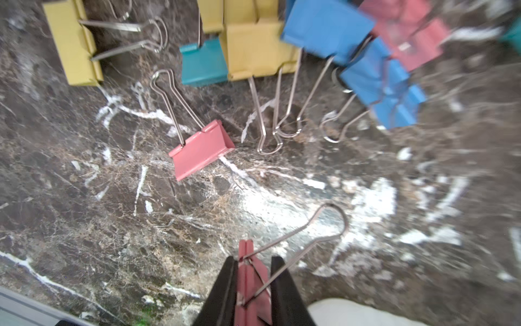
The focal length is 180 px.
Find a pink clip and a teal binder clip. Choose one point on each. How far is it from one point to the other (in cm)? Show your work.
Pink clip: pixel (210, 144), depth: about 14.1 cm
Teal binder clip: pixel (205, 69), depth: about 12.5 cm
Gap in the image plane: about 4.6 cm
Depth gap = 14.1 - 12.5 = 1.6 cm
Straight-line distance = sqrt(gap in the image plane^2 + depth gap^2) = sqrt(4.6^2 + 1.6^2) = 4.9 cm
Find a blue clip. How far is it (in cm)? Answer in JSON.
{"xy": [326, 27], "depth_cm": 10.3}
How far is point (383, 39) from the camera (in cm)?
11.4
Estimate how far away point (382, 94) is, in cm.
11.6
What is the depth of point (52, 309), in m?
0.250
